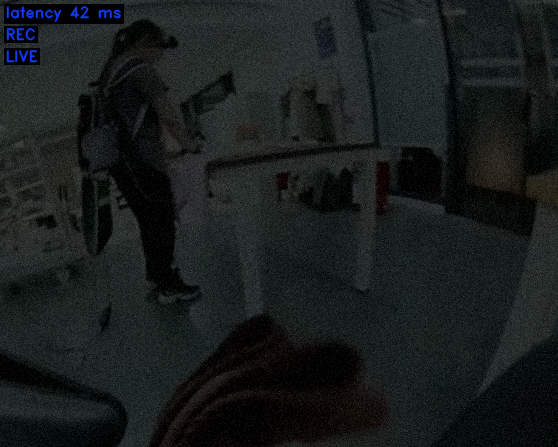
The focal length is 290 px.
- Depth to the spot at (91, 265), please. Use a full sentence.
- The camera sees the spot at (91, 265) at a depth of 7.6 ft.
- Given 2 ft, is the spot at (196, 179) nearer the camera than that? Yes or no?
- no
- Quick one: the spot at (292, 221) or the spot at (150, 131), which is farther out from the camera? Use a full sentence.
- Comparing the spot at (150, 131) with the spot at (292, 221), the object at greater depth is the spot at (292, 221).
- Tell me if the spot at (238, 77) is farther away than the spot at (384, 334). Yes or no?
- yes
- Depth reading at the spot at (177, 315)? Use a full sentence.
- The depth of the spot at (177, 315) is 4.7 ft.
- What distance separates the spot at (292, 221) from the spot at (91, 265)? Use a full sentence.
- Taking depth into account, the spot at (292, 221) and the spot at (91, 265) are 6.6 ft apart.
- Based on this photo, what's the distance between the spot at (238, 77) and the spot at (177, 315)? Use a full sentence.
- The real-world distance between the spot at (238, 77) and the spot at (177, 315) is approximately 14.5 ft.
